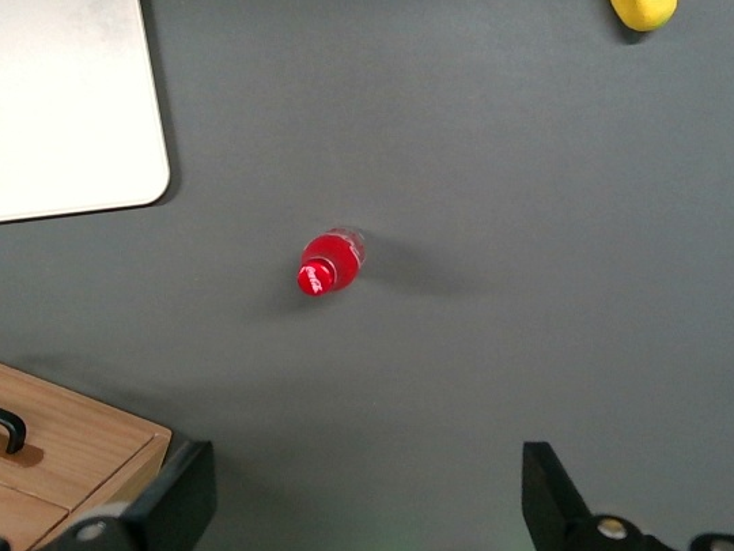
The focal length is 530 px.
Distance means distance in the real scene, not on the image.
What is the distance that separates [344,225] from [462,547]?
42.7 cm

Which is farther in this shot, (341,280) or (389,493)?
(389,493)

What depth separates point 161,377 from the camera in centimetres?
63.5

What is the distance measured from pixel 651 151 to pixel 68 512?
0.68m

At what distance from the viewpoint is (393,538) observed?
2.139 ft

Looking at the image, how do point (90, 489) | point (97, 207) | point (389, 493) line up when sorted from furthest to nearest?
1. point (389, 493)
2. point (97, 207)
3. point (90, 489)

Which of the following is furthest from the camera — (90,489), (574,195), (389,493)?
(389,493)

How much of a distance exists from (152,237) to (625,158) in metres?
0.53

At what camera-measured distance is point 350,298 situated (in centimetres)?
60.2

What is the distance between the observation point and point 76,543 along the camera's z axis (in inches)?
3.78

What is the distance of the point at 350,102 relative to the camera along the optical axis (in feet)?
1.85

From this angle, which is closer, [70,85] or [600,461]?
[70,85]

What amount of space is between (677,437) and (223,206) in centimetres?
59.8

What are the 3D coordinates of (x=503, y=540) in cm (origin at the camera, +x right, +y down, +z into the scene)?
(17.0, 33.1, 64.3)

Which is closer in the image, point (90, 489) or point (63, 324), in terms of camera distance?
point (90, 489)

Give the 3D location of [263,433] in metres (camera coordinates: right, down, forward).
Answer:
(-0.125, 0.190, 0.638)

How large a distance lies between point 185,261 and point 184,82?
19.6cm

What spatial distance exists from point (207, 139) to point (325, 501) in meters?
0.45

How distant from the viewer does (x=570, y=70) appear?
1.783ft

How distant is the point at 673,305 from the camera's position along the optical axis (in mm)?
580

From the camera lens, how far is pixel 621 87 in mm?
543

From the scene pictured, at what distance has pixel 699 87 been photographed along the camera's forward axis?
0.54m

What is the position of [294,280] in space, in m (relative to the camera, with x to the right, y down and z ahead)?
(-0.082, 0.006, 0.602)
